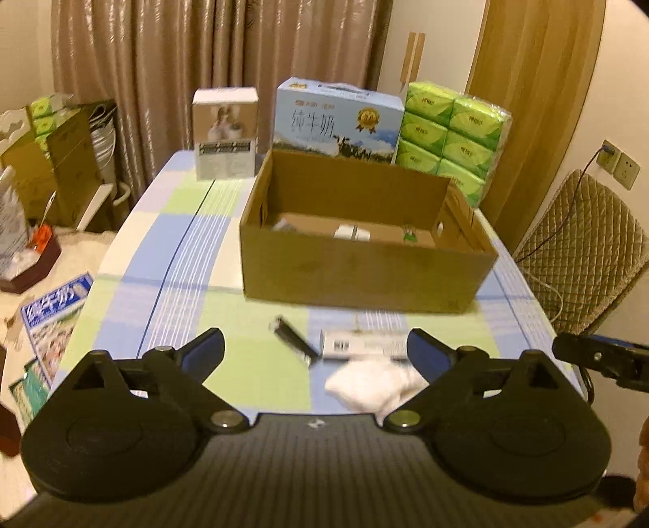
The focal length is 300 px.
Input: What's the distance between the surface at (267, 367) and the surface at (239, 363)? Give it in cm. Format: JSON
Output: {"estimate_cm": 3.5}
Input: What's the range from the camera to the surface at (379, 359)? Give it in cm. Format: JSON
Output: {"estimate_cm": 34.5}
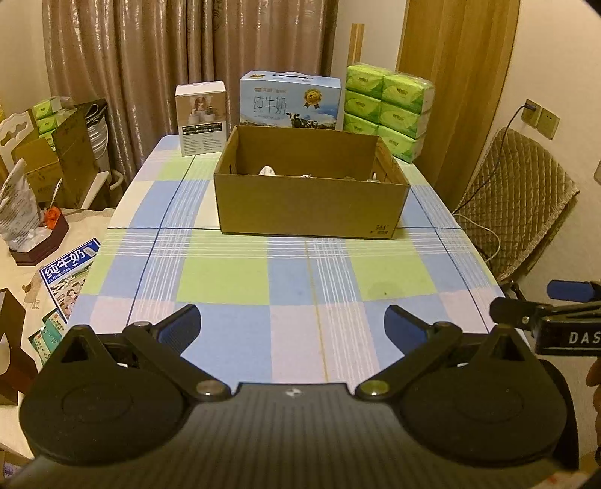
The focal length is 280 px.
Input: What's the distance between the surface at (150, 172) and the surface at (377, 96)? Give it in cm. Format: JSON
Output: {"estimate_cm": 68.3}
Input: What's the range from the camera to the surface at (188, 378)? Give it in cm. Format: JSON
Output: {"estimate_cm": 6.3}
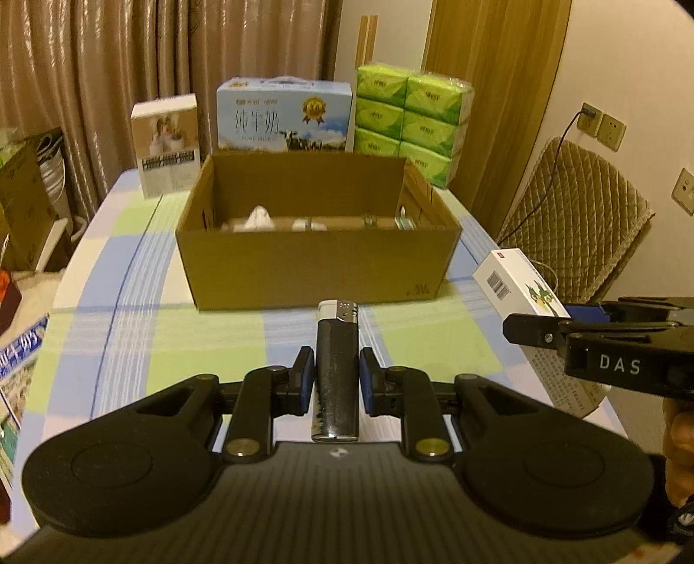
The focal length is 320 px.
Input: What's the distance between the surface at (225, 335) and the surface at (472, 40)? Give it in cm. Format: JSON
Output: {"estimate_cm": 87.6}
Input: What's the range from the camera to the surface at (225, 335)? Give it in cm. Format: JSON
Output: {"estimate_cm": 38.4}
